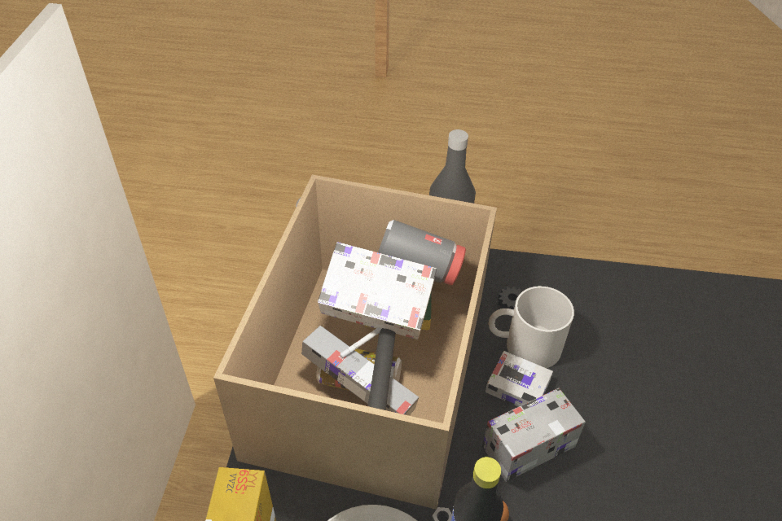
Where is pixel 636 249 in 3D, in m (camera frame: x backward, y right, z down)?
(-2.413, 0.805, -0.036)

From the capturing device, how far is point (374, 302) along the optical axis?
107.1cm

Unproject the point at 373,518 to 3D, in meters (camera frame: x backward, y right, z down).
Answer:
(-1.016, -0.024, 0.357)

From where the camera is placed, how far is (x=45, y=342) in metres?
1.194

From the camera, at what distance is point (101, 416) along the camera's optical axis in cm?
142.8

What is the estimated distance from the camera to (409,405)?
3.453 ft

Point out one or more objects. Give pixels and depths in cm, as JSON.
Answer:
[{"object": "box", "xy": [376, 290], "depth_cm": 107.7}, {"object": "mug", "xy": [540, 315], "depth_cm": 123.9}]

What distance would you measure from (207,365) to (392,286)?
115.4cm

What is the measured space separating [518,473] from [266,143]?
194.8 centimetres

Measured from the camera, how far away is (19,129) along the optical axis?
1.061m

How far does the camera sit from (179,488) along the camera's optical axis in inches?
72.06

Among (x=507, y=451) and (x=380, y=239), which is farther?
(x=380, y=239)

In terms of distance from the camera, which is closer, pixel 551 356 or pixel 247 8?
pixel 551 356

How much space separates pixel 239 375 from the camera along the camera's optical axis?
0.996 m

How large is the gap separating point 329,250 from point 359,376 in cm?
29.8

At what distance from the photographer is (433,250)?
3.652 ft

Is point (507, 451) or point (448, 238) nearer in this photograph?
point (507, 451)

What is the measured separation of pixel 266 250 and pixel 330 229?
1.162m
